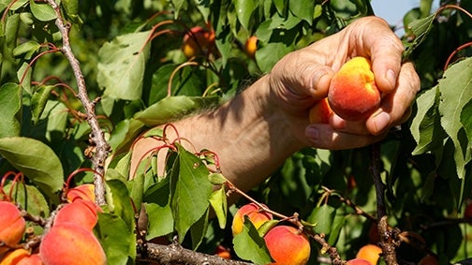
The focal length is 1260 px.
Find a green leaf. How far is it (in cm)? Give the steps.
Location: (454, 103)
Edges: (458, 177), (459, 61)
Size in the image = sqrt((459 - 458)^2 + (177 - 61)^2) = 116 px
Physical size ≈ 9.3 cm
Distance from the camera = focal length * physical size / size in the image = 1260 * 9.3 / 116 = 101.0 cm
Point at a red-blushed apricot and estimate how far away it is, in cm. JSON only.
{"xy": [73, 255], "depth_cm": 84.4}
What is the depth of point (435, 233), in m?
1.391
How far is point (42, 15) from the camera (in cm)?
109.6
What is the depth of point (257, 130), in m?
1.231
